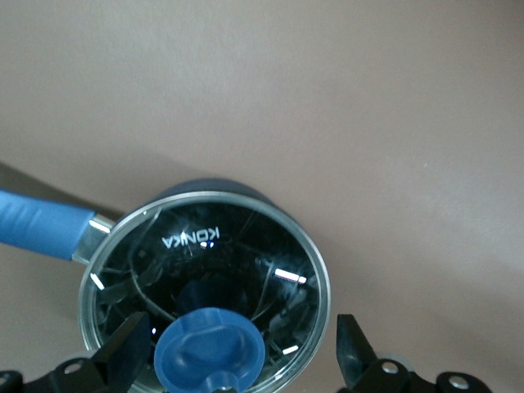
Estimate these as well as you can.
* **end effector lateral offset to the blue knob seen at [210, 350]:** left 2.0 cm
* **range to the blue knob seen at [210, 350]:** 18.0 cm
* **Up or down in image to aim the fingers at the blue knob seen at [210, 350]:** down
